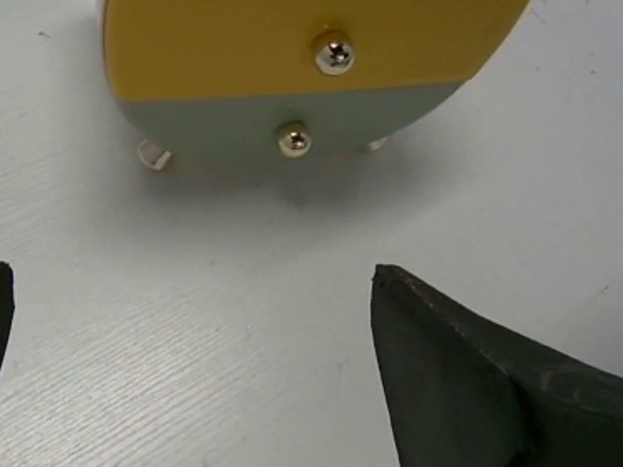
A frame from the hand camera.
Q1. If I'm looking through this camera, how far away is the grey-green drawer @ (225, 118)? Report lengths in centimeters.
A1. 37 cm

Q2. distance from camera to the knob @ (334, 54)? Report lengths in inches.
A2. 13 in

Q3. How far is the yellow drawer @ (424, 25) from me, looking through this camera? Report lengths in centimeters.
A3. 33 cm

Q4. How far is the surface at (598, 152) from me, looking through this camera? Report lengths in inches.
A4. 21 in

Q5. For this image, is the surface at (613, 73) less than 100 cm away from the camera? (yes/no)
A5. Yes

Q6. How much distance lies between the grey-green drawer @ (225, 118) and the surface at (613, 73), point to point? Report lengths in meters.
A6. 0.39 m

